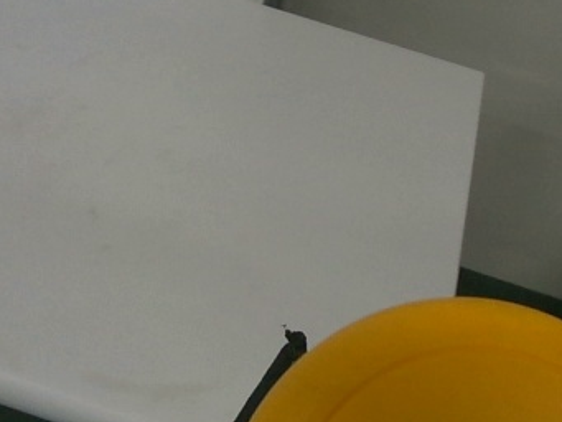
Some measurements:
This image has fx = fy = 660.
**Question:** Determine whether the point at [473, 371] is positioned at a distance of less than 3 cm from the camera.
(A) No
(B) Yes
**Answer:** (A) No

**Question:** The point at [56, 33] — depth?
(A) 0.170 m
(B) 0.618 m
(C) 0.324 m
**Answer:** (B) 0.618 m

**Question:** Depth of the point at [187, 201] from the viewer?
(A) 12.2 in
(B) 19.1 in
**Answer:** (B) 19.1 in

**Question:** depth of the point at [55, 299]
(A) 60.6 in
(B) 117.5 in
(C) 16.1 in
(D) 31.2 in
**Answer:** (C) 16.1 in

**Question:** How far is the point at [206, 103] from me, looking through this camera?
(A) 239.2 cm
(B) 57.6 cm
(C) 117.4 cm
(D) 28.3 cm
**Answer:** (B) 57.6 cm

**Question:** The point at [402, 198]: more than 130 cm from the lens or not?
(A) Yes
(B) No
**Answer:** (B) No

